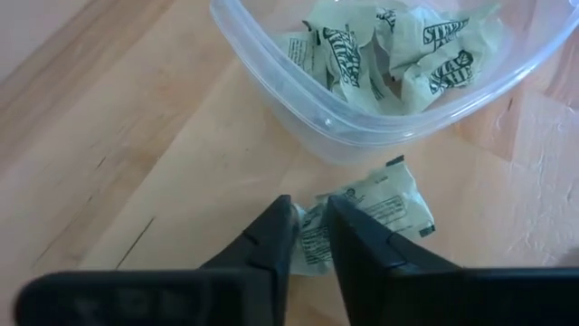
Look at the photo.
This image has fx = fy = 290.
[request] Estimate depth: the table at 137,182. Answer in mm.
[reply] 110 mm
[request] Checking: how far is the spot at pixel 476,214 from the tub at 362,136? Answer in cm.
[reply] 6.8 cm
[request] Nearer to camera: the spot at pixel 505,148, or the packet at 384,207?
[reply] The packet at 384,207
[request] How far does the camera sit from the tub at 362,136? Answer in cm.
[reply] 9.0 cm
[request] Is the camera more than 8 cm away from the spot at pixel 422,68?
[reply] Yes
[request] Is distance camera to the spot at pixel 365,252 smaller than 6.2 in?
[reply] Yes
